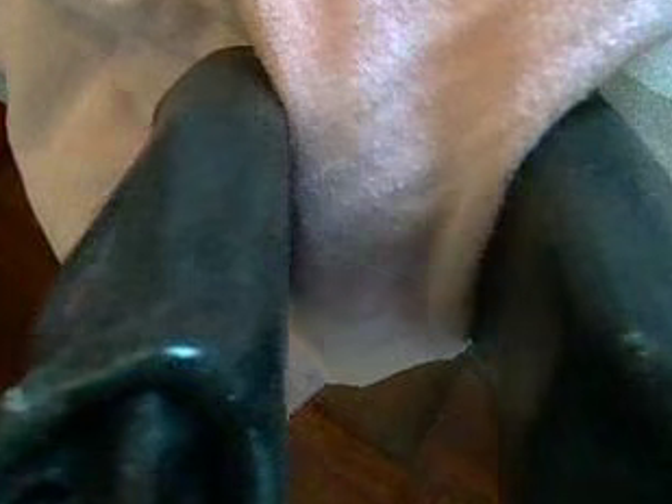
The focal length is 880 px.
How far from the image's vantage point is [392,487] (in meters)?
0.572

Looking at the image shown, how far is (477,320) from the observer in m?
0.076

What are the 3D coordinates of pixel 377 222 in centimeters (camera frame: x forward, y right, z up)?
(7.3, 0.3, 0.3)

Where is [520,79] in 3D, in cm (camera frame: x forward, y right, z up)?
(6.6, 1.4, 1.3)

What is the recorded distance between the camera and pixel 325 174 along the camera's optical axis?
0.238 feet

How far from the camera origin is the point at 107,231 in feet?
0.206

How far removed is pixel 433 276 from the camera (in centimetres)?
7.6

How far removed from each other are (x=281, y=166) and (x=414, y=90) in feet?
0.043

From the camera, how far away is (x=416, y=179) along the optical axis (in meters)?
0.072

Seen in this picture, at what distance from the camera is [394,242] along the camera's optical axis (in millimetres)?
74

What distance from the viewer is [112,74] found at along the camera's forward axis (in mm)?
110

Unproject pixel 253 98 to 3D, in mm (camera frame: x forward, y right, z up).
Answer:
(71, -7, 13)

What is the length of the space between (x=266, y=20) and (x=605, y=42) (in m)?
0.029

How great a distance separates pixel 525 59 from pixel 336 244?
2.2 centimetres

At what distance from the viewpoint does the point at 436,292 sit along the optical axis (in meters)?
0.077

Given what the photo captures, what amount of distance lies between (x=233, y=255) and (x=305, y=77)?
0.061ft
